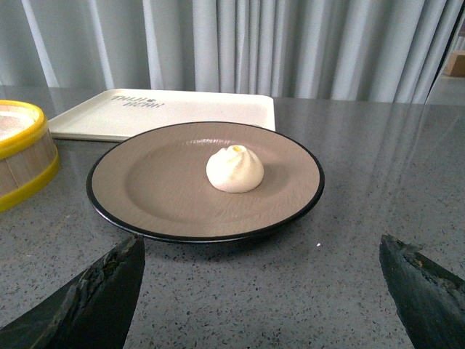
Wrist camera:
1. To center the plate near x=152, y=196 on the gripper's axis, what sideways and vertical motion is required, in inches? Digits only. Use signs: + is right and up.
[-3.4, -3.4]
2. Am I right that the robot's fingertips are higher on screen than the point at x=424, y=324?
yes
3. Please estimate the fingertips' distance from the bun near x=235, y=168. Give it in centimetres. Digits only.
17.7
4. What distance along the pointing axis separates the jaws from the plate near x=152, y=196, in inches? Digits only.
6.2
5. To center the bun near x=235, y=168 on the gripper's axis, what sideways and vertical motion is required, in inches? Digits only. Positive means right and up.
[-0.3, -2.3]
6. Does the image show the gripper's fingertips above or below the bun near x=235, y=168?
below
